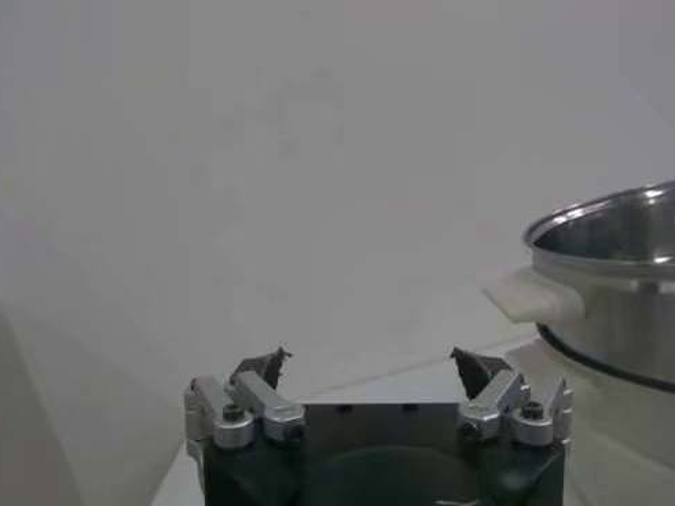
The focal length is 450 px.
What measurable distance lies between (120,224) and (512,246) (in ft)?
1.810

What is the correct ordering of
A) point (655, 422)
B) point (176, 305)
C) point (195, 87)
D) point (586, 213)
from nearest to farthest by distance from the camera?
point (655, 422), point (586, 213), point (195, 87), point (176, 305)

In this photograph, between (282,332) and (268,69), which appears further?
(282,332)

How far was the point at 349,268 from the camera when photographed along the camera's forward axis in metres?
0.647

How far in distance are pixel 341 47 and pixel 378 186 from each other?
187 millimetres

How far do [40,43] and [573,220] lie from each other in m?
0.641

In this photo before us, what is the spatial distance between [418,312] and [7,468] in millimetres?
654

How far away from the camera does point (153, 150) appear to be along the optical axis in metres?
0.595

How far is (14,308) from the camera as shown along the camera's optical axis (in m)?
0.623

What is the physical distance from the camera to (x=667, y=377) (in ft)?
0.811

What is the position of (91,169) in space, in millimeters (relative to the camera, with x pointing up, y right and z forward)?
(108, -321, 593)

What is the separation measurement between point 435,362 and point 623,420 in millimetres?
398

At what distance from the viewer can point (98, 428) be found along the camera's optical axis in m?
0.670

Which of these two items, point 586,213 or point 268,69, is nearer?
point 586,213

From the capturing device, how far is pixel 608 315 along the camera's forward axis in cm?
26.8

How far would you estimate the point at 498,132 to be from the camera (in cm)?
62.6

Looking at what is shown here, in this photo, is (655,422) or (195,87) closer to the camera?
(655,422)

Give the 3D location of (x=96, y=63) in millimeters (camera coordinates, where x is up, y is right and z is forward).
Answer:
(237, -302, 569)

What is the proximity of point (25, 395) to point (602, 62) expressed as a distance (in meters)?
0.944

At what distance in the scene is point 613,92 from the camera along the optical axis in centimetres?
62.8

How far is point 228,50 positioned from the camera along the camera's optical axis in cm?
57.8

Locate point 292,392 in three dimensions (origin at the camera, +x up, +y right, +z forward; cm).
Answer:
(-20.9, -6.8, 67.9)

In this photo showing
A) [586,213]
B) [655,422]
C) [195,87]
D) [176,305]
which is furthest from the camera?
[176,305]
